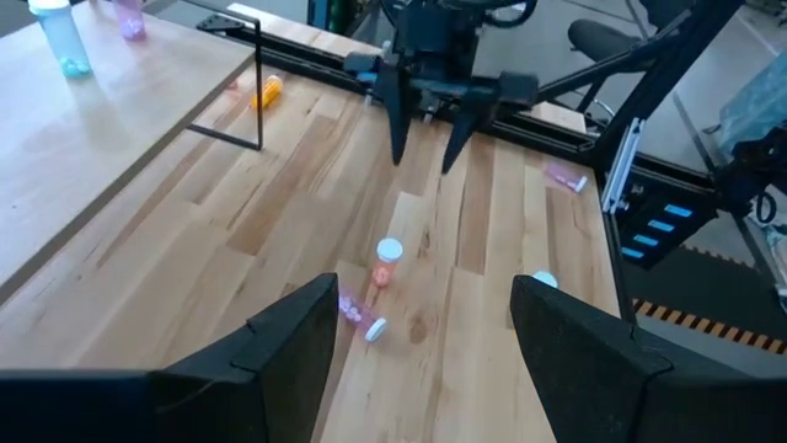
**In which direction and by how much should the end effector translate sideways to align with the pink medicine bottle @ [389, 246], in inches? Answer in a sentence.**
Lining my fingers up with the pink medicine bottle @ [389, 246] takes a sideways move of 0.7 in left.

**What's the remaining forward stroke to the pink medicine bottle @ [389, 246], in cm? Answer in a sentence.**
The fingertips would draw level with the pink medicine bottle @ [389, 246] after a forward move of 29.3 cm.

